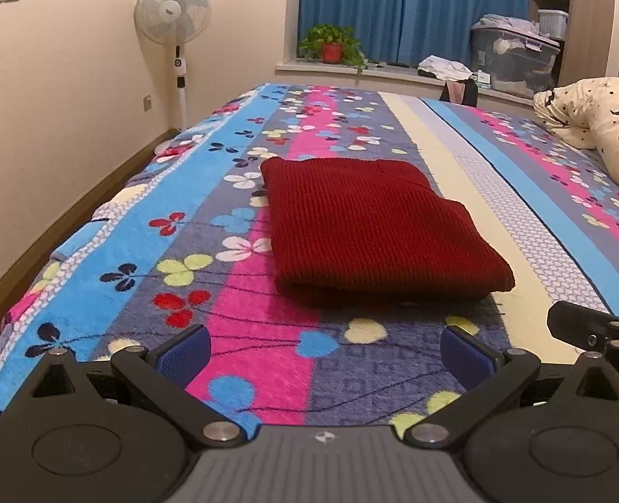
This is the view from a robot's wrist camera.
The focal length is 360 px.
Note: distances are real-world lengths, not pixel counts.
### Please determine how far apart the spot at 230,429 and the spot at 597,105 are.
Straight line: 158.1 centimeters.

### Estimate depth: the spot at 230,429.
6.1 centimeters, roughly.

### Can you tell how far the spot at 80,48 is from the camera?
Looks like 114.7 centimeters.

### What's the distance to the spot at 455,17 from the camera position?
The camera is 209.0 centimeters from the spot at 455,17.

